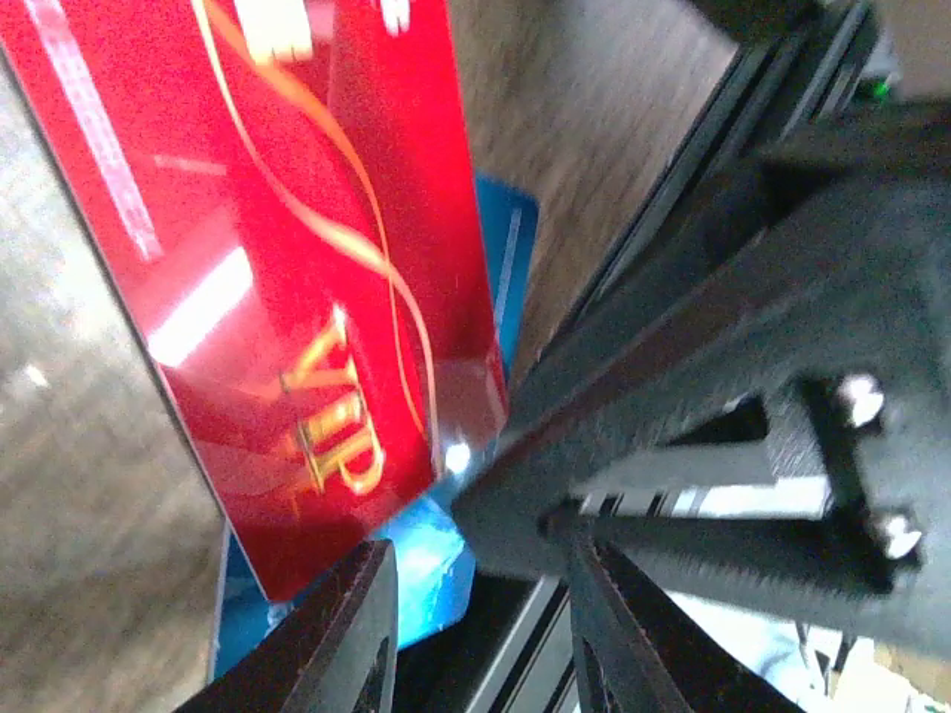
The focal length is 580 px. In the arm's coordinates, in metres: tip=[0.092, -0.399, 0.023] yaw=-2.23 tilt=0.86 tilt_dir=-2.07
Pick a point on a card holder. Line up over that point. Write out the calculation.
Card holder: pixel (433, 571)
Going straight down, the gripper lands at: (419, 536)
Error right in the image ≈ 0.003 m
Error up in the image ≈ -0.009 m
Image right, in the arm's axes = (cos(yaw), sin(yaw)) = (cos(-2.23), sin(-2.23)) = (-0.612, -0.790)
Image up, in the arm's axes = (-sin(yaw), cos(yaw)) = (0.790, -0.612)
Move = error right × image right + error up × image up = 0.003 × (-0.612, -0.790) + (-0.009) × (0.790, -0.612) = (-0.009, 0.003) m
Goal = tip + move = (0.092, -0.399) + (-0.009, 0.003) = (0.083, -0.396) m
Distance to move = √((-0.009)² + 0.003²) = 0.009 m
Lined up to begin with (within 0.02 m)? 0.009 < 0.02, so yes
